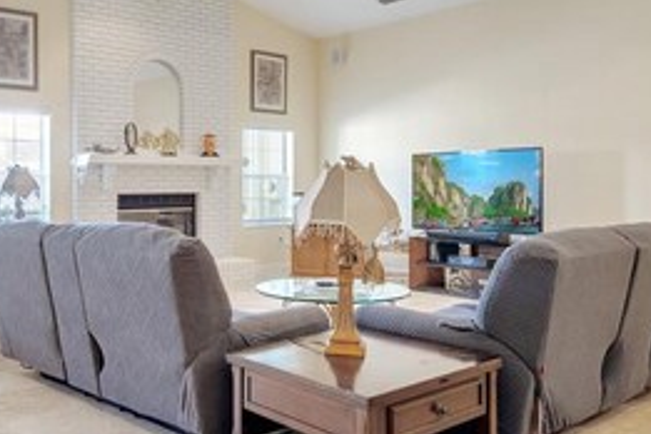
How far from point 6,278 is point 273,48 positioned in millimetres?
5453

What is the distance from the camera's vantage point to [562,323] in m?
2.95

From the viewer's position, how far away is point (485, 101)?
7337 mm

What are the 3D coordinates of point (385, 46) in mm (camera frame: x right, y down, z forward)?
(634, -2021, 8151)

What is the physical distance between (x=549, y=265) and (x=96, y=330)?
196 centimetres

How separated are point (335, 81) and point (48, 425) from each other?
639 cm

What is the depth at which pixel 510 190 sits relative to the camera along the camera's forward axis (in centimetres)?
694

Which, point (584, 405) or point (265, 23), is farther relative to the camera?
point (265, 23)

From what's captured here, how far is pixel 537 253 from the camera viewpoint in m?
2.77

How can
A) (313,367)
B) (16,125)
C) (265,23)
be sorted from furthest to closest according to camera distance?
(265,23)
(16,125)
(313,367)

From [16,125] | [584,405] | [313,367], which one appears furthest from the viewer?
[16,125]

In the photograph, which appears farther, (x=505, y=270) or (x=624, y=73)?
(x=624, y=73)

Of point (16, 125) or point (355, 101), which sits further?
point (355, 101)

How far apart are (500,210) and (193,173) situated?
10.3 feet

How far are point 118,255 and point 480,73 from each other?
5.40 metres

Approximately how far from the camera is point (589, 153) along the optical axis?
6724 mm

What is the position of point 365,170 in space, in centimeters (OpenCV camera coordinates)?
(13, -18, 264)

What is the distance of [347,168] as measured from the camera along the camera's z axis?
8.63ft

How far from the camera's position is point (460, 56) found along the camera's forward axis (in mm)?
7496

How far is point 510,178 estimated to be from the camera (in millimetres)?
6945

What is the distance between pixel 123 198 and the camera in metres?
6.85

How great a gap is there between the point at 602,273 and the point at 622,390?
795 millimetres

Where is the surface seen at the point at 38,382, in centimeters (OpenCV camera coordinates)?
(-162, 93, 369)
